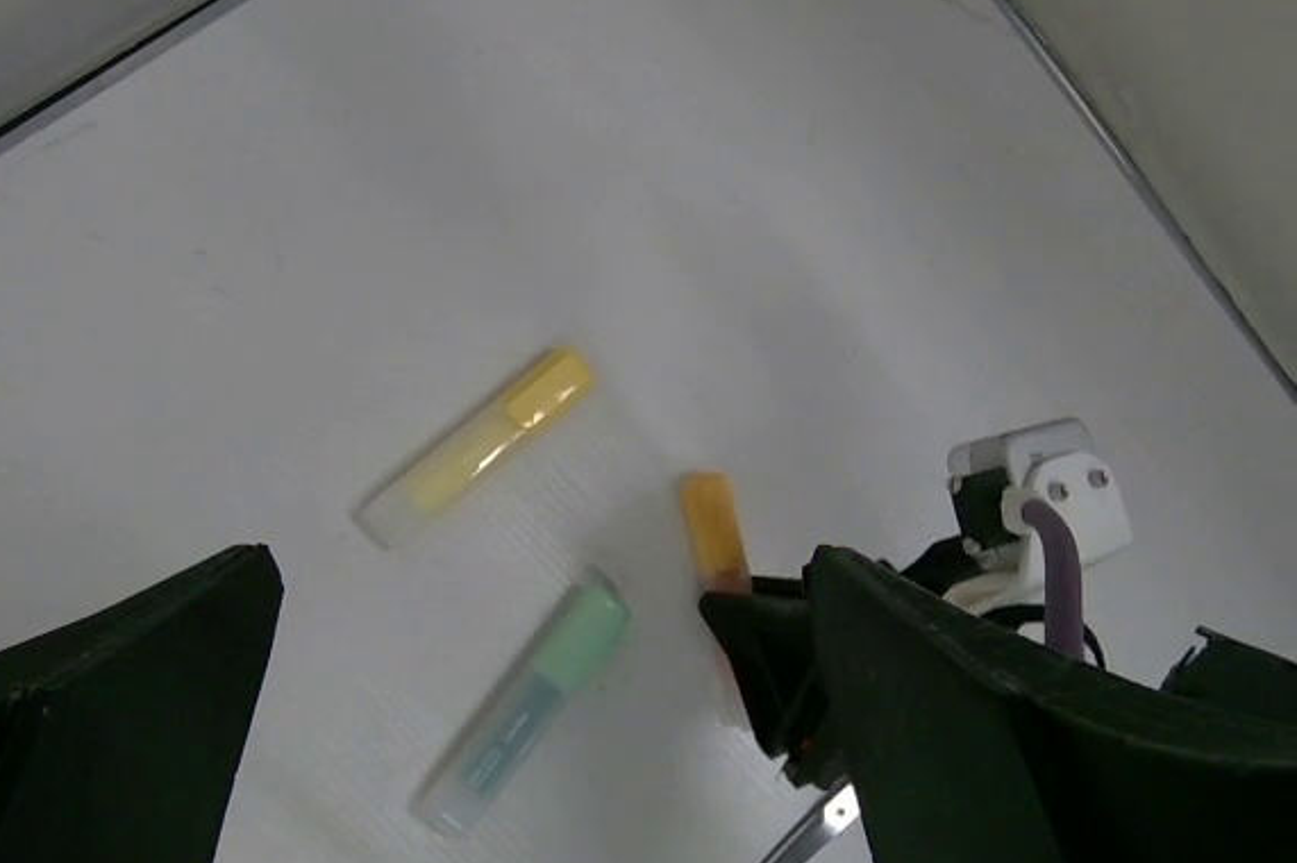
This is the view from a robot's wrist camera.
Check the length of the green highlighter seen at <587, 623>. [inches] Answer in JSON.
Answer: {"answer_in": 4.7}
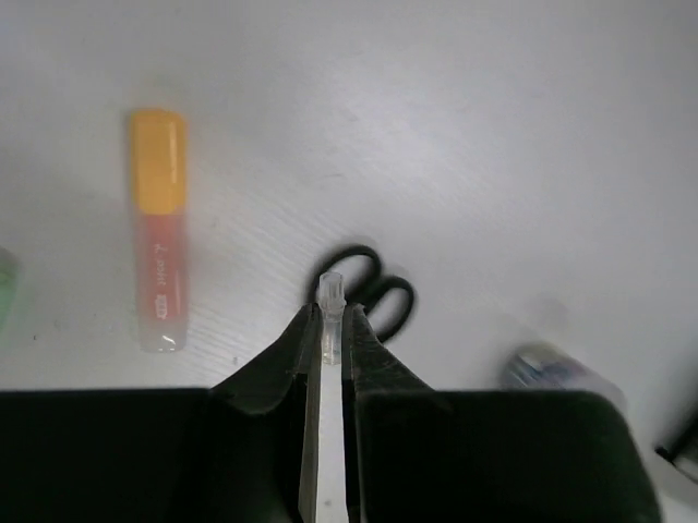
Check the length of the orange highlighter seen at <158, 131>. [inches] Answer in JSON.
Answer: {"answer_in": 4.7}
